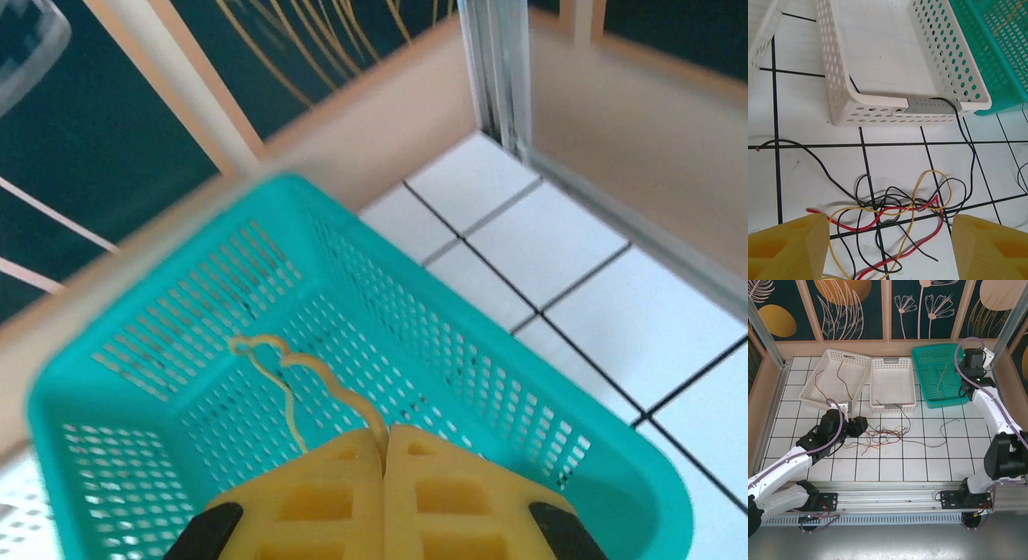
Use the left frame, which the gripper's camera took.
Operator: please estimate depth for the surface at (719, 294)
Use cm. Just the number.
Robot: 34.7
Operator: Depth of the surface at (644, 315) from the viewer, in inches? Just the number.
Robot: 13.1
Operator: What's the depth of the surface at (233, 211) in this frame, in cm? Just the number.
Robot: 36.5
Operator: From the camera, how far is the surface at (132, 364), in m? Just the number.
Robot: 0.372
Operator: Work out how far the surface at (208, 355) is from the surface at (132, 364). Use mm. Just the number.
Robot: 61
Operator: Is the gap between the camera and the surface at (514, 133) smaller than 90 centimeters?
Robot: Yep
